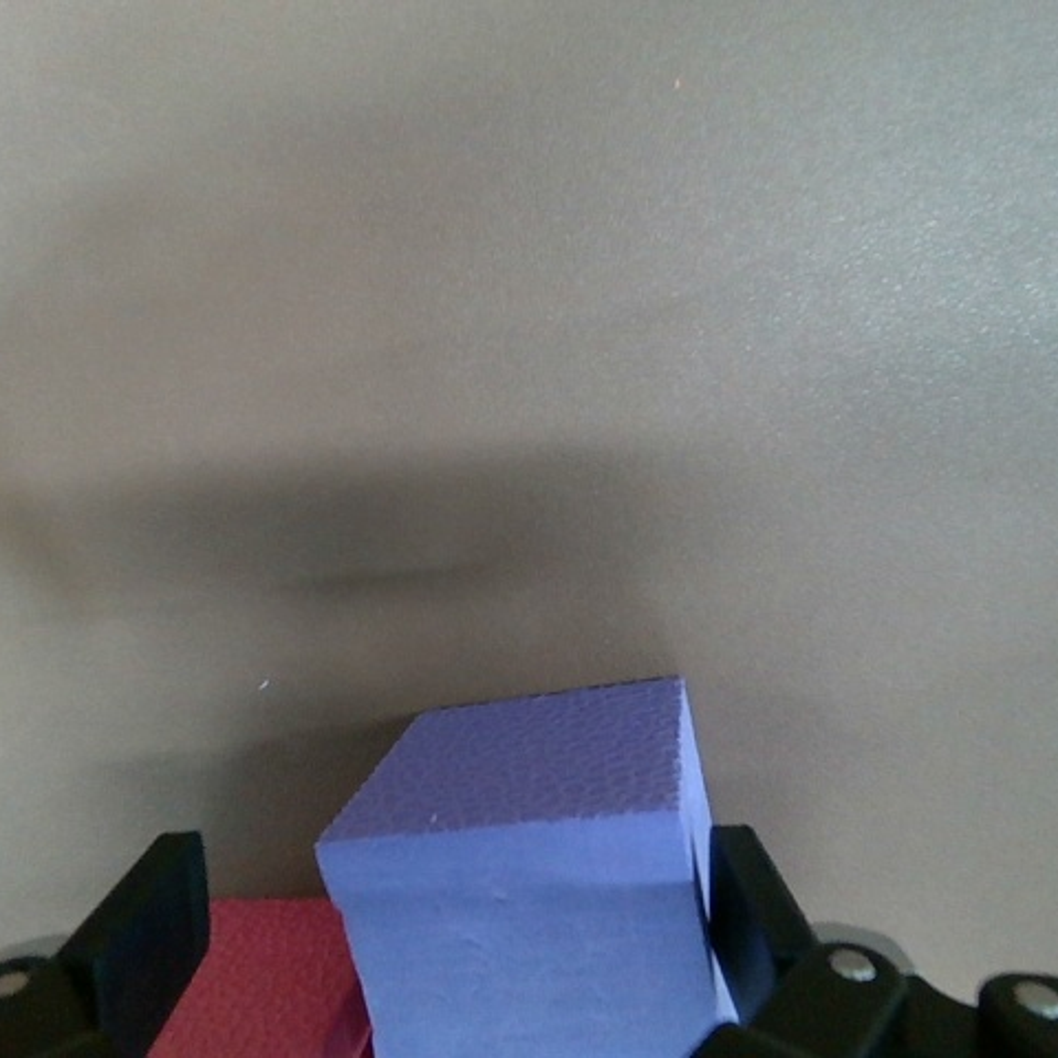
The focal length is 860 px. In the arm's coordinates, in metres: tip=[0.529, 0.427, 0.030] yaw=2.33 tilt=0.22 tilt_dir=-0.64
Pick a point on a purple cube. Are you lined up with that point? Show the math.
Purple cube: at (532, 882)
Going straight down, the gripper lands at: (458, 843)
Offset right in the image ~ 0.020 m
Offset up in the image ~ 0.010 m (measured in the arm's xy plane; from this camera angle, the point appears below the landing spot)
Image right, in the arm's axes = (cos(yaw), sin(yaw)) = (cos(2.33), sin(2.33)) = (-0.688, 0.725)
Image up, in the arm's axes = (-sin(yaw), cos(yaw)) = (-0.725, -0.688)
Move = offset right * image right + offset up * image up = 0.020 * (-0.688, 0.725) + 0.010 * (-0.725, -0.688) = (-0.021, 0.008) m
Target = tip + move = (0.529, 0.427) + (-0.021, 0.008) = (0.508, 0.435) m
Distance to move = sqrt((-0.021)**2 + 0.008**2) = 0.022 m
Lined up (within 0.02 m)? 0.022 >= 0.02, so no
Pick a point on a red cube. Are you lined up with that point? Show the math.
Red cube: at (256, 981)
Going straight down, the gripper lands at: (458, 843)
Offset right in the image ~ -0.044 m
Offset up in the image ~ -0.037 m
Image right, in the arm's axes = (cos(yaw), sin(yaw)) = (cos(2.33), sin(2.33)) = (-0.688, 0.725)
Image up, in the arm's axes = (-sin(yaw), cos(yaw)) = (-0.725, -0.688)
Move = offset right * image right + offset up * image up = -0.044 * (-0.688, 0.725) + (-0.037) * (-0.725, -0.688) = (0.057, -0.006) m
Target = tip + move = (0.529, 0.427) + (0.057, -0.006) = (0.586, 0.421) m
Distance to move = sqrt(0.057**2 + (-0.006)**2) = 0.057 m
Lined up (within 0.02 m)? 0.057 >= 0.02, so no
